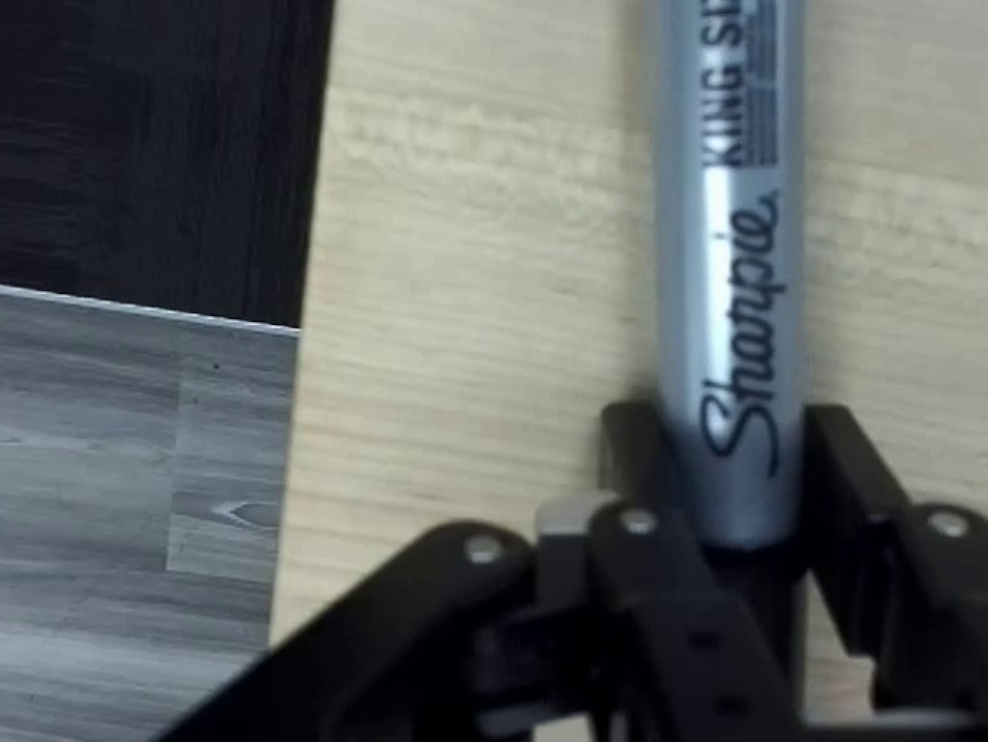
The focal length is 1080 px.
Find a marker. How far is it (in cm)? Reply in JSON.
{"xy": [730, 170], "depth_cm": 14.1}
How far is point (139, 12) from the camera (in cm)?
92.6
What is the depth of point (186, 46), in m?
0.935
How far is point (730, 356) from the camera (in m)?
0.147
